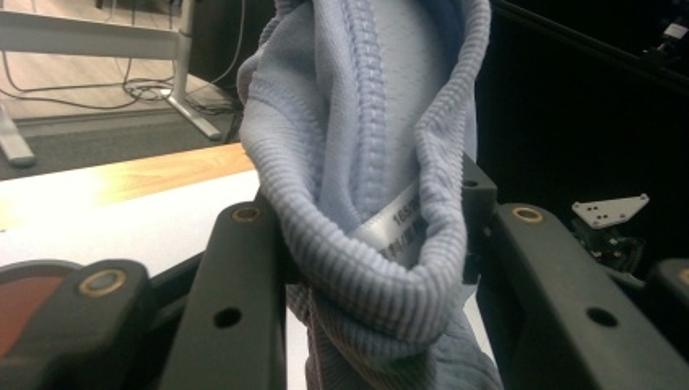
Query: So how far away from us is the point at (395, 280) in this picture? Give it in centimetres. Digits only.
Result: 6.4
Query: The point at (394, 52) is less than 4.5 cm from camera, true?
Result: no
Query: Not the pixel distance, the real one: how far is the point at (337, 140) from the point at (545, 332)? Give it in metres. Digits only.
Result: 0.053
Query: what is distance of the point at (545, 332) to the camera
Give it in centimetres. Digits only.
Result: 5.7
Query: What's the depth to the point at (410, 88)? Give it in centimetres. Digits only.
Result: 8.7
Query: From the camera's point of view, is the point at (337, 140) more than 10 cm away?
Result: no
